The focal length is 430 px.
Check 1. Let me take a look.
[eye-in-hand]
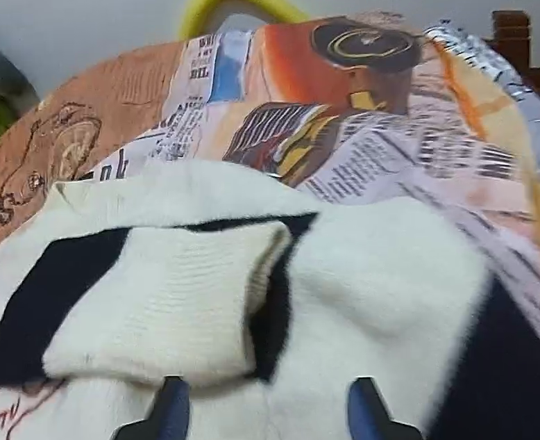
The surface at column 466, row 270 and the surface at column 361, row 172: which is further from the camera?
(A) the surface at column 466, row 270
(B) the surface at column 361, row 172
(B) the surface at column 361, row 172

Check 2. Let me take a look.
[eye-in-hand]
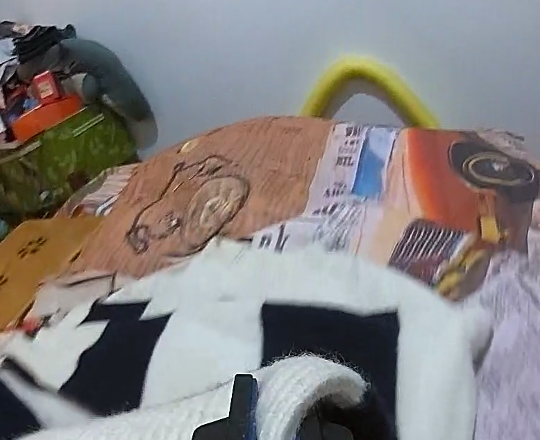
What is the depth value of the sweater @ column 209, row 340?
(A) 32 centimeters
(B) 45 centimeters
(A) 32 centimeters

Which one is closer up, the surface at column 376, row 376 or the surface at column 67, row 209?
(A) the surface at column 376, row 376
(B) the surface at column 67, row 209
(A) the surface at column 376, row 376

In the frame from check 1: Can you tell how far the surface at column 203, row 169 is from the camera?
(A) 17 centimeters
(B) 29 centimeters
(B) 29 centimeters

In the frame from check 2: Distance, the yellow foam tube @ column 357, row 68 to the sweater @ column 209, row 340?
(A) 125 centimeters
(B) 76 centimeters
(A) 125 centimeters

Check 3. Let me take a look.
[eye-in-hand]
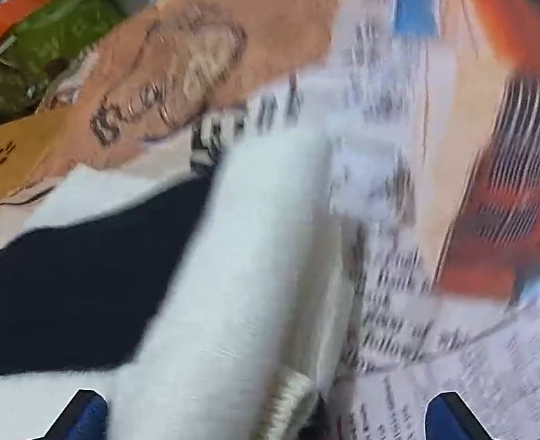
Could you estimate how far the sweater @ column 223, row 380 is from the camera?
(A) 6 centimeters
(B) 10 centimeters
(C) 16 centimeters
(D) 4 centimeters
(B) 10 centimeters

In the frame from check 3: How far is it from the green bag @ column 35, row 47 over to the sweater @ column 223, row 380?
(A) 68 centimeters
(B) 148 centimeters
(B) 148 centimeters

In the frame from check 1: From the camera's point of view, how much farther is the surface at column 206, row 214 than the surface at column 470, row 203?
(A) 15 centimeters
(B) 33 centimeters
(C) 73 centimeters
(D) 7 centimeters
(D) 7 centimeters

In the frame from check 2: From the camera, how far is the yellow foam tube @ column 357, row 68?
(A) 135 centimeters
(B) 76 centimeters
(A) 135 centimeters

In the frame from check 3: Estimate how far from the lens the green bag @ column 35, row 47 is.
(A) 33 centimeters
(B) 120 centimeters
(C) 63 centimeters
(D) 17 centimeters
(B) 120 centimeters

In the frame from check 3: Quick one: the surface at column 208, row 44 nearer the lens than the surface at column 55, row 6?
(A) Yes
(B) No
(A) Yes

